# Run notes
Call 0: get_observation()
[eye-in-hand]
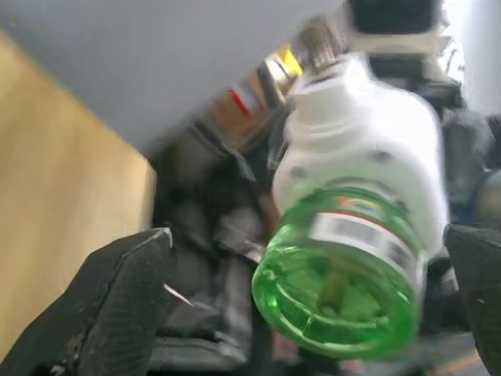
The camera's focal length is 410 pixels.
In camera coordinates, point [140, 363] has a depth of 8.0 cm.
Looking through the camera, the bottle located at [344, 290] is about 9.9 cm away.
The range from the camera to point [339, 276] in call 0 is 9.8 cm.
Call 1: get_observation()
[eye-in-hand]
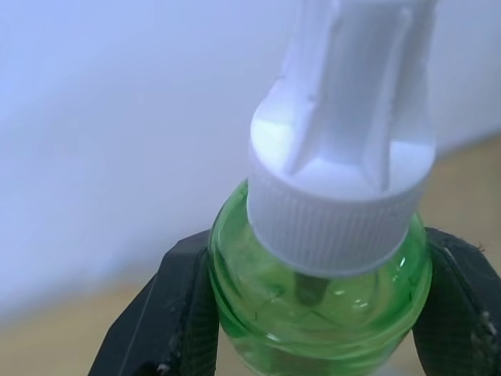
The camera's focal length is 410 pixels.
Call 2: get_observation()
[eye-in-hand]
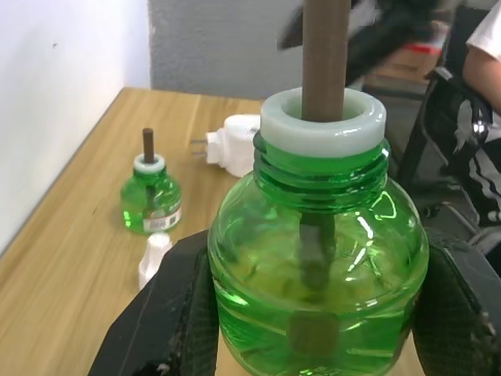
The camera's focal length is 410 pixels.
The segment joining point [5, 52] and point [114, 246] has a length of 16.0 cm.
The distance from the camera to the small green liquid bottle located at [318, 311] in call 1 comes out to 6.4 cm.
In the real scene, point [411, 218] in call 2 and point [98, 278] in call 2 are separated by 25.0 cm, point to point.
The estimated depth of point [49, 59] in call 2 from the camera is 37.3 cm.
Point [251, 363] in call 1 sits 7.8 cm from the camera.
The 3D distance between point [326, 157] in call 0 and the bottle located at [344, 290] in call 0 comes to 3.9 cm.
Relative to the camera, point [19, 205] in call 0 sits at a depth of 36.3 cm.
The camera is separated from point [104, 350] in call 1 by 6.2 cm.
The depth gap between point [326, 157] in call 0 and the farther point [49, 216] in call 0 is 26.6 cm.
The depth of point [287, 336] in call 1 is 6.6 cm.
